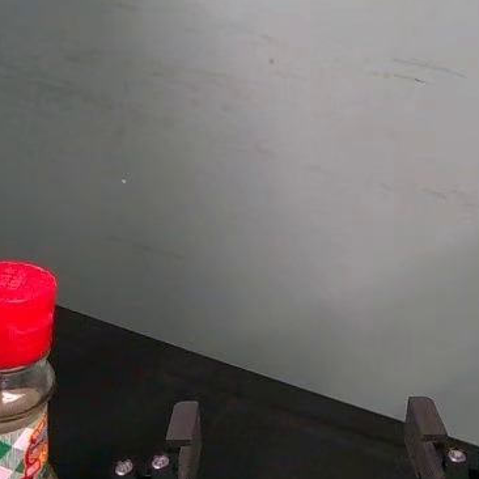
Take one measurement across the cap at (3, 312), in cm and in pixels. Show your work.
Physical size: about 3.4 cm
Edges: (3, 262), (3, 368)
Size in the image = 368 - 262 = 106 px
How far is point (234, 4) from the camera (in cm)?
64.3
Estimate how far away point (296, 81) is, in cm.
64.9
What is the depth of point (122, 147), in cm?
72.4
